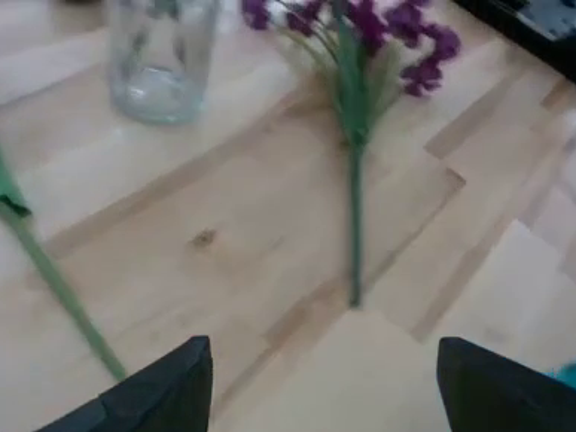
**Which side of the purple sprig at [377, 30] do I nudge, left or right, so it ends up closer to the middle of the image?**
right

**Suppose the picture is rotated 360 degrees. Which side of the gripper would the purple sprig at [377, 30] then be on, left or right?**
right

